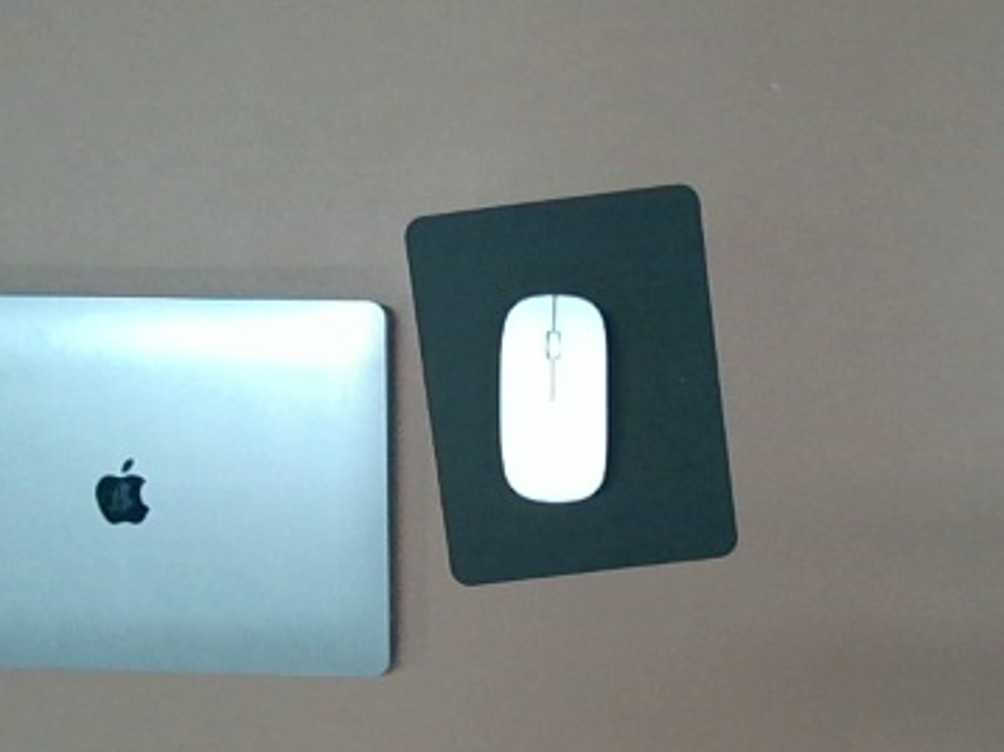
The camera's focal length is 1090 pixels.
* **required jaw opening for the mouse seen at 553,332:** 6 cm
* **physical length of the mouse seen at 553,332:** 11 cm
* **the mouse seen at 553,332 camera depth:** 60 cm
